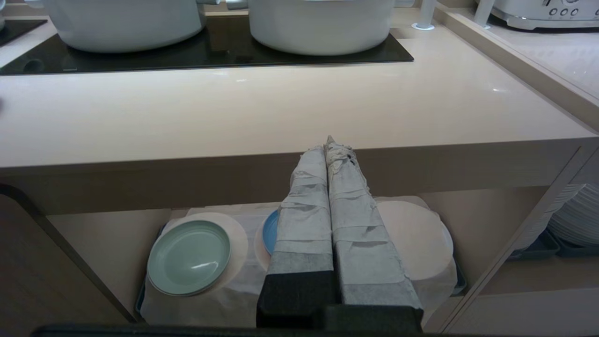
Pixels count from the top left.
Find the mint green plate. Give the pixel, then the depth in cm. (Use 'missing' if it's out of view.) <188, 256>, 72 cm
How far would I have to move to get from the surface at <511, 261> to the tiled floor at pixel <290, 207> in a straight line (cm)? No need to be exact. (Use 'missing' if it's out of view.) missing
